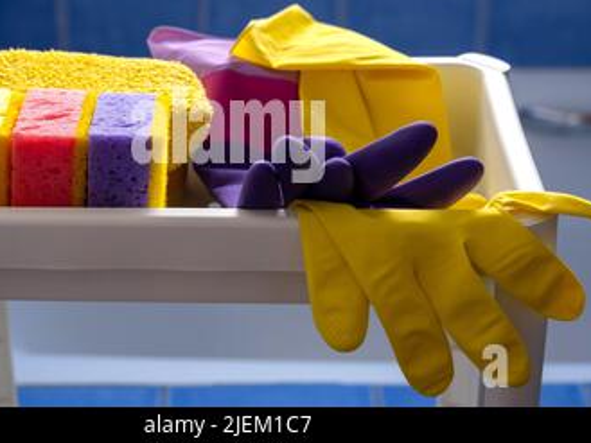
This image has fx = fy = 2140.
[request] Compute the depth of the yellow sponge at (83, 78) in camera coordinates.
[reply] approximately 1.36 metres
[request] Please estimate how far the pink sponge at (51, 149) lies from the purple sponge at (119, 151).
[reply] approximately 0.04 metres
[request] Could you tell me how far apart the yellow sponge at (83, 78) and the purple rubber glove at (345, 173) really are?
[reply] approximately 0.20 metres
